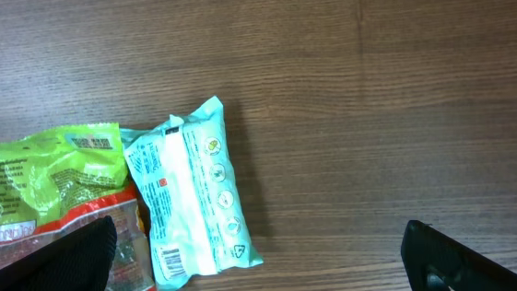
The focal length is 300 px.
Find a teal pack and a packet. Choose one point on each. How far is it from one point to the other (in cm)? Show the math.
Teal pack: pixel (176, 154), depth ≈ 20.7 cm
Packet: pixel (47, 183), depth ≈ 22.5 cm
Offset across the image ≈ 10.7 cm
Depth offset = 22.5 - 20.7 = 1.8 cm
Total distance = sqrt(offset across the image^2 + depth offset^2) = sqrt(10.7^2 + 1.8^2) = 10.9 cm
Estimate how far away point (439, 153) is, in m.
0.23
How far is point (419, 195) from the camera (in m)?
0.23
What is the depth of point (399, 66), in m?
0.23
